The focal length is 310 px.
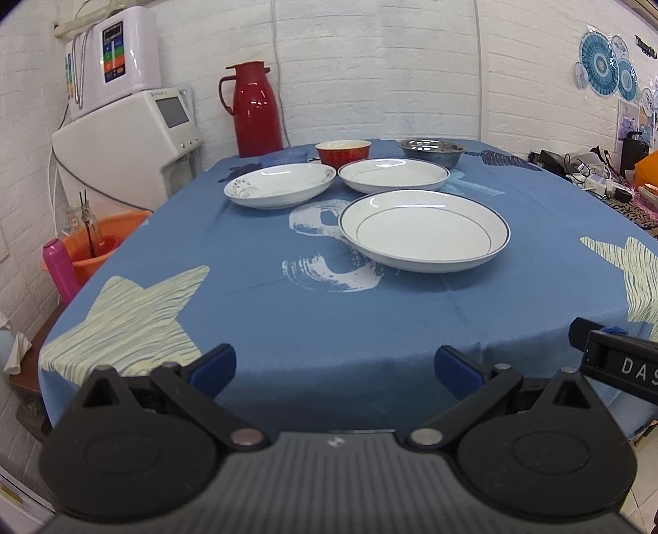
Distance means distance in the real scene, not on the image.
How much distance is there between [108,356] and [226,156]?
0.87m

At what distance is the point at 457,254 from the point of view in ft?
0.95

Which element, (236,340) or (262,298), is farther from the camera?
(262,298)

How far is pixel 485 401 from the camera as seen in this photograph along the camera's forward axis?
72 millimetres

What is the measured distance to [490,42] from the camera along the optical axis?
0.75 meters

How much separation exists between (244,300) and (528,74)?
4.021 ft

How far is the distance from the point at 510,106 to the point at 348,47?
0.62m

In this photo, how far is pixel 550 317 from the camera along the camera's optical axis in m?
0.21

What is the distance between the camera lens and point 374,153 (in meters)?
0.73

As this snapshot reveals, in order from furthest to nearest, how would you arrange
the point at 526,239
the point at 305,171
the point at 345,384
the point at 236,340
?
the point at 305,171 > the point at 526,239 > the point at 236,340 > the point at 345,384

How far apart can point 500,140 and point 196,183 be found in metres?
1.02

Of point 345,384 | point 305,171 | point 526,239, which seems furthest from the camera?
point 305,171

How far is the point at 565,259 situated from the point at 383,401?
0.26m

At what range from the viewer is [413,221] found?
1.151 ft

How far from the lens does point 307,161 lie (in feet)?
2.31

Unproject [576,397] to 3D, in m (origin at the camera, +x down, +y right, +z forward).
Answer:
(0.039, 0.073, 0.068)

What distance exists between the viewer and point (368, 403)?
0.20 meters

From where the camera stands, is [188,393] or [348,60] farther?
[348,60]

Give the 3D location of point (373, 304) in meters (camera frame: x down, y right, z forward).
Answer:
(0.026, 0.027, 0.246)

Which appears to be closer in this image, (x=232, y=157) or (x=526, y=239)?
(x=526, y=239)

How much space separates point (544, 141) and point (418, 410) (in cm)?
123.9

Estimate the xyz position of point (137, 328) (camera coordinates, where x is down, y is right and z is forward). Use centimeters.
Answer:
(5.1, -18.5, 23.3)

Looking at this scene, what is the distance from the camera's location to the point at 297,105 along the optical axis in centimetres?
86.3
